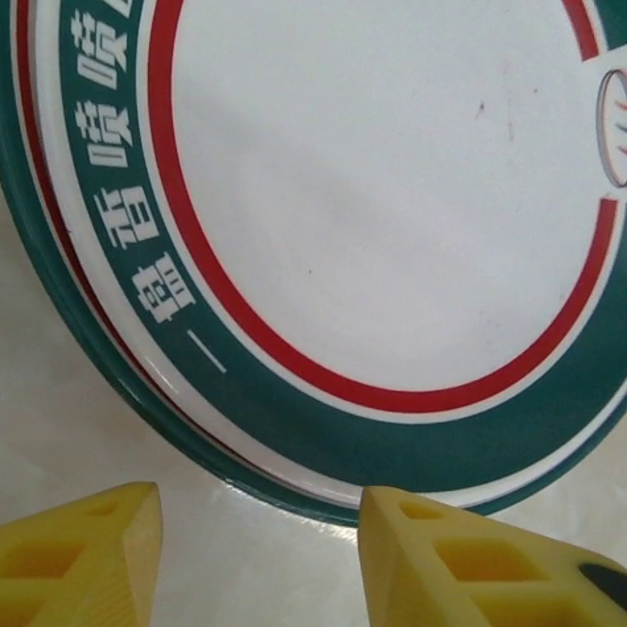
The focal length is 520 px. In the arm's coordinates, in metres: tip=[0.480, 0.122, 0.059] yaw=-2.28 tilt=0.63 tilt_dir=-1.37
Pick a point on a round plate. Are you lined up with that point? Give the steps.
Round plate: pixel (380, 247)
Spot straight below the gripper: (238, 494)
Offset right in the image ~ 0.046 m
Offset up in the image ~ 0.055 m
Image right, in the arm's axes = (cos(yaw), sin(yaw)) = (cos(-2.28), sin(-2.28)) = (-0.651, -0.759)
Image up, in the arm's axes = (-sin(yaw), cos(yaw)) = (0.759, -0.651)
Move = offset right * image right + offset up * image up = 0.046 * (-0.651, -0.759) + 0.055 * (0.759, -0.651) = (0.012, -0.071) m
Target = tip + move = (0.480, 0.122) + (0.012, -0.071) = (0.492, 0.051) m
Distance to move = sqrt(0.012**2 + (-0.071)**2) = 0.072 m
Lined up (within 0.02 m)? 0.072 >= 0.02, so no
